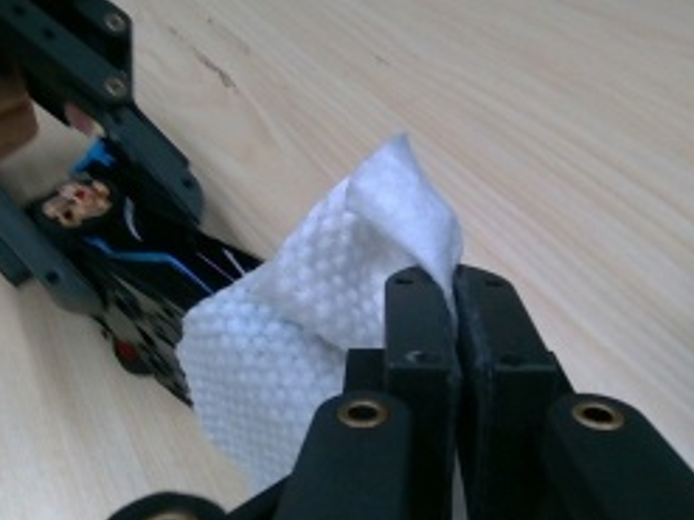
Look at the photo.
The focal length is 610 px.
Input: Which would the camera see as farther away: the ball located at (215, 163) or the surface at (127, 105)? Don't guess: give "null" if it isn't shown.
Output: null
Input: Find the white wipe. Give the pixel, then the depth in cm. Don't guess: give "null" if it isn't shown.
Output: (324, 302), 11 cm
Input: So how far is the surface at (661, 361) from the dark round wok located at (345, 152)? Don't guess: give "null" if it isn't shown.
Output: null
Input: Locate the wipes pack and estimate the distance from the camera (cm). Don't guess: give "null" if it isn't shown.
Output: null
